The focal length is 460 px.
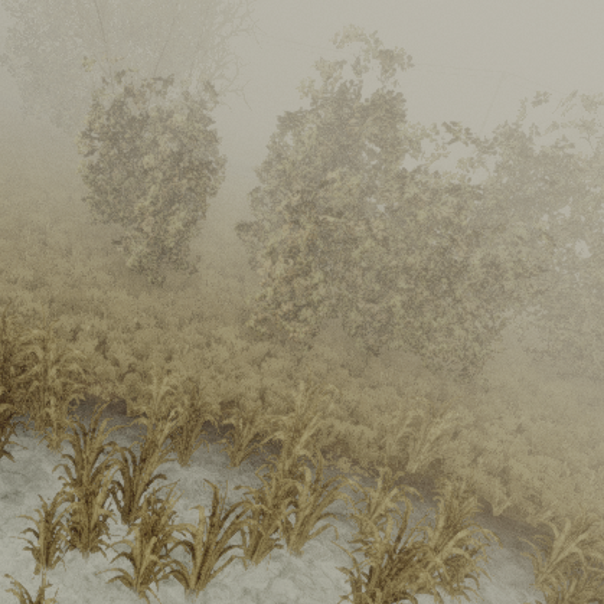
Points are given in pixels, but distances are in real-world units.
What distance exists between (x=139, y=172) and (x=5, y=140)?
15.2m

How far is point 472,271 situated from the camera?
32.6 feet

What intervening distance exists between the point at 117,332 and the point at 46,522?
4.70m

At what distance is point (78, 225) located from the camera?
13022 millimetres

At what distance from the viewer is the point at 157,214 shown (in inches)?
431

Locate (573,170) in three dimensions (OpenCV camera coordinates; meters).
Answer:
(6.60, -3.28, 12.10)

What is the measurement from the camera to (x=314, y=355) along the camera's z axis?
11.0 metres

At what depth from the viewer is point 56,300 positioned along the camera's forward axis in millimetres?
9293

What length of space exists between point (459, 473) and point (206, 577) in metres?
4.81

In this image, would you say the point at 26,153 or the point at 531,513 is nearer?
the point at 531,513

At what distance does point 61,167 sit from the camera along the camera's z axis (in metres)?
19.7

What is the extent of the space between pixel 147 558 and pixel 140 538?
0.21 m

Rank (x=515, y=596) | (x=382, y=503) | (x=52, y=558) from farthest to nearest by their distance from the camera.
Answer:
(x=515, y=596), (x=382, y=503), (x=52, y=558)

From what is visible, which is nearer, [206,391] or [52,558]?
[52,558]

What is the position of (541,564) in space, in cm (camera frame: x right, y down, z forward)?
(333, 370, 715)

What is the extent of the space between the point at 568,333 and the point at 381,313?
18.2 feet

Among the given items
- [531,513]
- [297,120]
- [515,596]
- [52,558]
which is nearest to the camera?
[52,558]

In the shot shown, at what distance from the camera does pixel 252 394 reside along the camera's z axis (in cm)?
872

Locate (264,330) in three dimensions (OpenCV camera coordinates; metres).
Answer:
(-0.89, 0.62, 10.32)

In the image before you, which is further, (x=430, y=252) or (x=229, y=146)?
(x=229, y=146)

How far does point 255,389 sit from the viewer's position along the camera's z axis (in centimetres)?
910

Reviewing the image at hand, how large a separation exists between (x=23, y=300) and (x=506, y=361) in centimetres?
1250

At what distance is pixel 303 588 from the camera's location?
20.2 feet
